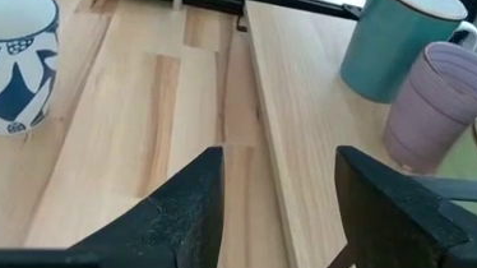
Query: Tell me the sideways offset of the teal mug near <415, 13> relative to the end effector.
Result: To line the gripper up with the teal mug near <415, 13>, it needs to move 14.6 centimeters right.
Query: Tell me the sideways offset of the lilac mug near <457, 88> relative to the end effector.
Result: To line the gripper up with the lilac mug near <457, 88>, it needs to move 15.2 centimeters right.
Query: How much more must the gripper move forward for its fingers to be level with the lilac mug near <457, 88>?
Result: Only counting the approach direction, the lilac mug near <457, 88> is forward of the fingertip plane by 20.3 centimeters.
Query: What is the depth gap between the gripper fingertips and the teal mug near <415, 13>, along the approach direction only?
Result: In the pointing direction, the distance still to close between the jaws and the teal mug near <415, 13> is 28.8 centimeters.
